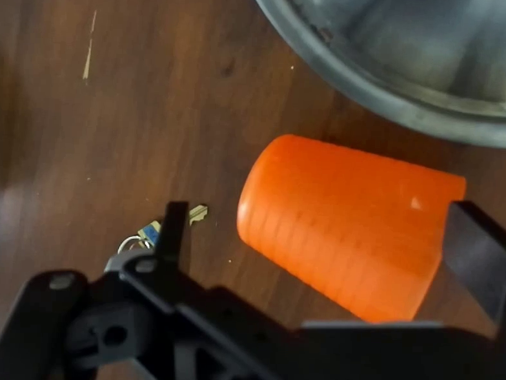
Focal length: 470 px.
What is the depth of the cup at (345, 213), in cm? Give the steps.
True size ~ 6.6 cm
Opposite edges: (317, 291), (368, 152)
Size in the image = sqrt((368 - 317)**2 + (291 - 152)**2) = 148 px
Depth = focal length * true size / size in the image = 470 * 6.6 / 148 = 21.0 cm
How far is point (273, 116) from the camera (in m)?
0.261
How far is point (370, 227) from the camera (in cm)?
19.2
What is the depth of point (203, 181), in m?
0.281
